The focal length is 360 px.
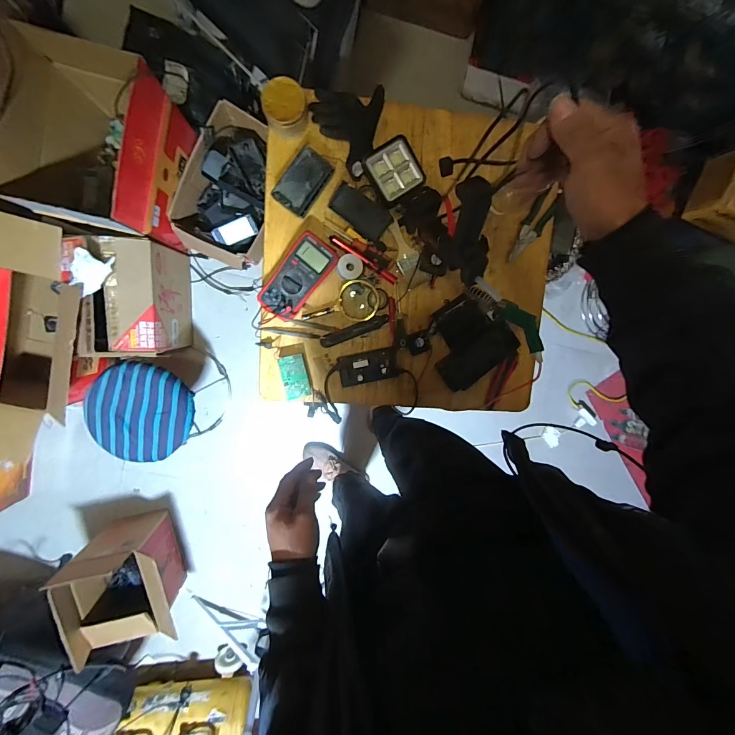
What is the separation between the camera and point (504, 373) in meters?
0.842

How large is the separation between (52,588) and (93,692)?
342 mm

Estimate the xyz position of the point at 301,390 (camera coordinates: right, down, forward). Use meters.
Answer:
(-0.148, 0.052, 0.797)

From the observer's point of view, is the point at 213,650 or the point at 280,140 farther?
the point at 213,650

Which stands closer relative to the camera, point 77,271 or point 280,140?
point 280,140

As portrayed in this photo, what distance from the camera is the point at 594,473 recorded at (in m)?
1.374

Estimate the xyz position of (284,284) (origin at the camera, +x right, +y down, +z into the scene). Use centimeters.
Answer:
(-17.3, -17.4, 74.4)

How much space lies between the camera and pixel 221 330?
1298mm

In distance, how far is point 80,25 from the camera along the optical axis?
117.6 centimetres

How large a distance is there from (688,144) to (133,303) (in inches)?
73.69

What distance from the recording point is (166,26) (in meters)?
1.149

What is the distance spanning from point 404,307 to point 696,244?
3.836 ft

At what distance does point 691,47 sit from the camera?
103.0cm

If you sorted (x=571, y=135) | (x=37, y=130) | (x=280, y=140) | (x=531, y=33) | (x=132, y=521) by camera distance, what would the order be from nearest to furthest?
1. (x=571, y=135)
2. (x=280, y=140)
3. (x=37, y=130)
4. (x=531, y=33)
5. (x=132, y=521)

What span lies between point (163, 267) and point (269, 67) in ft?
2.060

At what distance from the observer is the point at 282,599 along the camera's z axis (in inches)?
16.67

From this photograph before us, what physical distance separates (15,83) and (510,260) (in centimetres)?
122.4

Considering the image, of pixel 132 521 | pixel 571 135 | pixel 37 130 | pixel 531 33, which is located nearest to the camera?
pixel 571 135

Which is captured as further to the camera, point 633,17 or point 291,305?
point 633,17

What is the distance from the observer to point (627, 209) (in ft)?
0.975

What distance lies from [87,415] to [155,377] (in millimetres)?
217

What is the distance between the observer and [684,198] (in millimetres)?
1294

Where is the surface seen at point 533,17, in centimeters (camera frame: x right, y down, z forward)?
(48.3, -102.1, 103.6)
